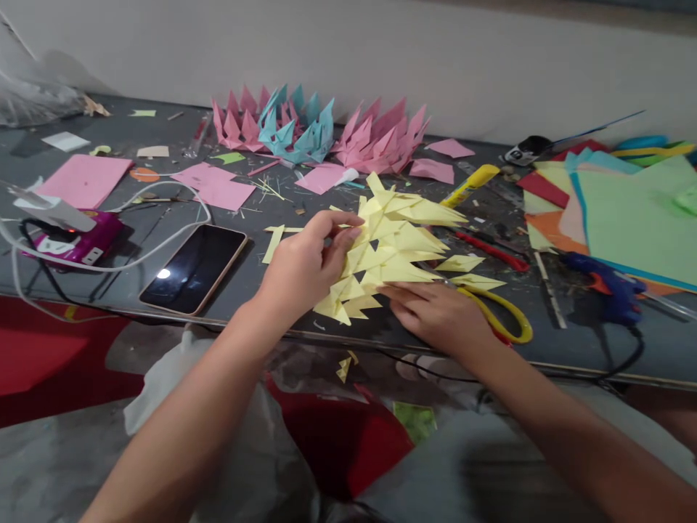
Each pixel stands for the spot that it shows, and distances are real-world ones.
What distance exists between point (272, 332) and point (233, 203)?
0.283 metres

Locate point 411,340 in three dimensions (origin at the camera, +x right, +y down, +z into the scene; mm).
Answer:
(70, 121, 289)

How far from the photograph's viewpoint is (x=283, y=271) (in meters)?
0.169

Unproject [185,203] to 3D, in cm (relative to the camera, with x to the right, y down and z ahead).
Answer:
(-25.2, -12.1, 31.2)

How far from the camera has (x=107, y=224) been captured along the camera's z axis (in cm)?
23.6

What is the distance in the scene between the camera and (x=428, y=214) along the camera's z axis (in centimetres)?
22.1

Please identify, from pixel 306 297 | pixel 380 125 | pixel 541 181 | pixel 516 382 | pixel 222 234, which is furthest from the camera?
pixel 541 181

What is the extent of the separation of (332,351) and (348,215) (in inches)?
34.75

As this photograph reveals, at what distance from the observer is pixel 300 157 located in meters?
0.405

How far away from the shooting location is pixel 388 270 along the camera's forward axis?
0.693 feet

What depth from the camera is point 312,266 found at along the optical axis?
0.552 ft

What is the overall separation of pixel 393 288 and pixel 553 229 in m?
0.371

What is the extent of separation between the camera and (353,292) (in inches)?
8.23

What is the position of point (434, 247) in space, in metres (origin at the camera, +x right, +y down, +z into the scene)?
(0.071, -0.016, 0.219)

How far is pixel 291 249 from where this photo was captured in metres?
0.165

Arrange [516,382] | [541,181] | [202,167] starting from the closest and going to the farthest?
[516,382]
[202,167]
[541,181]

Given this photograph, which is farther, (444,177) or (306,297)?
(444,177)

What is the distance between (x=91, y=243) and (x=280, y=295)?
0.862ft

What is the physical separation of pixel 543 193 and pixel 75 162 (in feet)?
2.732

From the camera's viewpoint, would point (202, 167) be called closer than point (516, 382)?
No

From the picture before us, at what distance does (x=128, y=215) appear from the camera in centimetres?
27.2

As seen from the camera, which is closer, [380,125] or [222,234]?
[222,234]

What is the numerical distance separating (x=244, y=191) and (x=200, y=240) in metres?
0.142
